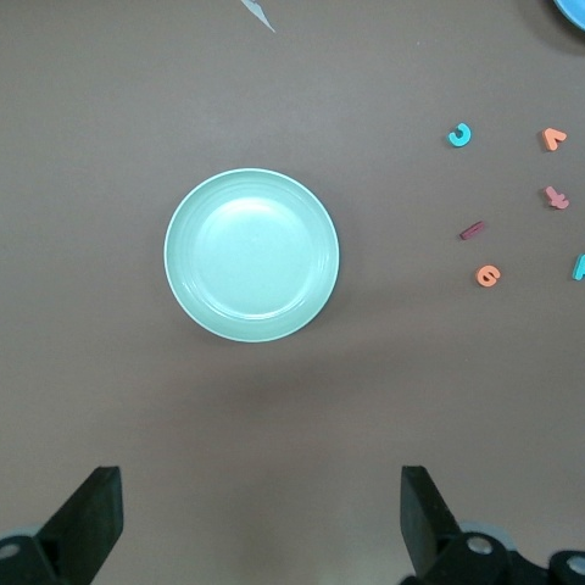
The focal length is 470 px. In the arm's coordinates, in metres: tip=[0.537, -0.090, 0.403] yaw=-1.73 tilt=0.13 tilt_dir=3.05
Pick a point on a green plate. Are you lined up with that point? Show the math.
Green plate: pixel (252, 255)
Going straight down, the gripper lands at: (280, 276)
Offset right in the image ≈ -0.031 m
Offset up in the image ≈ 0.025 m
Image right, in the arm's axes = (cos(yaw), sin(yaw)) = (cos(-1.73), sin(-1.73)) = (-0.159, -0.987)
Image up, in the arm's axes = (-sin(yaw), cos(yaw)) = (0.987, -0.159)
Move = offset right × image right + offset up × image up = -0.031 × (-0.159, -0.987) + 0.025 × (0.987, -0.159) = (0.030, 0.027) m
New position = tip + move = (0.537, -0.090) + (0.030, 0.027) = (0.567, -0.063) m
Distance to move = √(0.030² + 0.027²) = 0.040 m
Lined up (within 0.02 m)? 0.040 ≥ 0.02, so no
